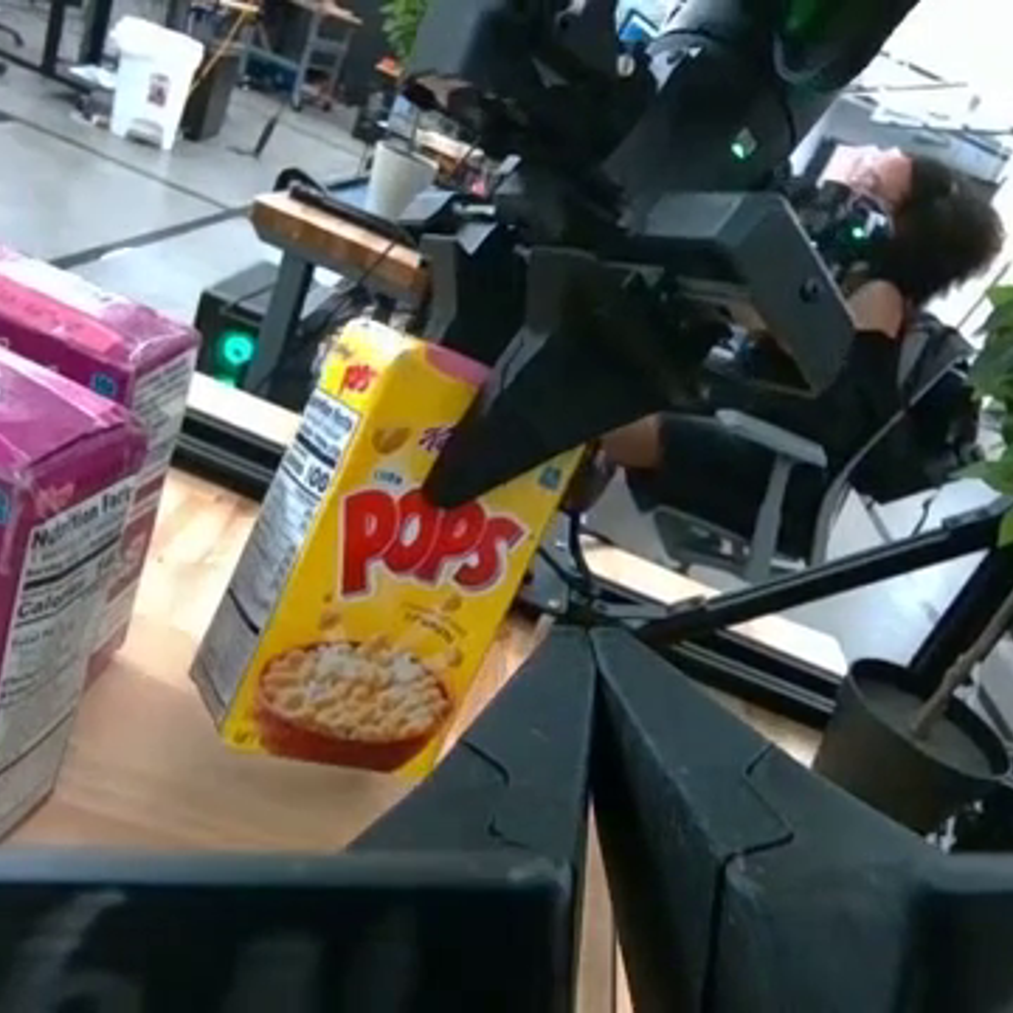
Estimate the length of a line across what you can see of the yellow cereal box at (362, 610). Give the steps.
Real size ≈ 13.2 cm
Endpoints: (297, 759), (472, 362)
Size in the image = √((472 - 297)² + (759 - 362)²) = 434 px
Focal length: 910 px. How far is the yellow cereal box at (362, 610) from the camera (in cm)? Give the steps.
Distance from the camera = focal length · real size / size in the image = 910 · 13.2 / 434 = 27.7 cm
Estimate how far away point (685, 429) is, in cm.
218.3
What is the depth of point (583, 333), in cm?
25.5
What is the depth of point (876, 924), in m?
0.041
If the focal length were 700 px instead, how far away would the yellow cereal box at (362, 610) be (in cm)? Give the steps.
Distance from the camera = focal length · real size / size in the image = 700 · 13.2 / 434 = 21.3 cm
